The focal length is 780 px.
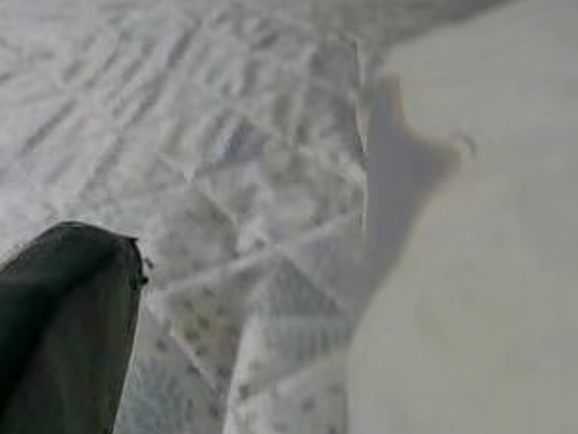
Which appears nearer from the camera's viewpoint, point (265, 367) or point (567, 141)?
point (567, 141)

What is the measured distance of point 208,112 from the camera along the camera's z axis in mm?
675

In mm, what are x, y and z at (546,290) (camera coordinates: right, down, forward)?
(81, 23, 243)

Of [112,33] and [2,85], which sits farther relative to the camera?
[112,33]

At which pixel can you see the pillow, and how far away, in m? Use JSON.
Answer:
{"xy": [550, 271], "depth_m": 0.248}

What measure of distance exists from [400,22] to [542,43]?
49.1 centimetres

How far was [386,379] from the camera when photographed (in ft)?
0.87

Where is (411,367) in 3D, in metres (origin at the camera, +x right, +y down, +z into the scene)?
(0.041, 0.050, 0.259)

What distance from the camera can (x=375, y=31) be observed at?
836 millimetres

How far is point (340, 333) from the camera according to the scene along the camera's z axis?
445 millimetres

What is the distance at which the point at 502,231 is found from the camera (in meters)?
0.28

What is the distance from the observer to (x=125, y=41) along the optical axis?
0.81 m

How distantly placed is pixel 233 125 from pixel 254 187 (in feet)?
0.32

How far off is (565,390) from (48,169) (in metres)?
0.46

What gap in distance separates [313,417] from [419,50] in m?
0.24

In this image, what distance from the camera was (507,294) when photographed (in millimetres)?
251

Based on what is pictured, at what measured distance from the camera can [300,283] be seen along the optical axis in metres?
0.48

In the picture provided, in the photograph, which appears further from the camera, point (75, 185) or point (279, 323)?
point (75, 185)
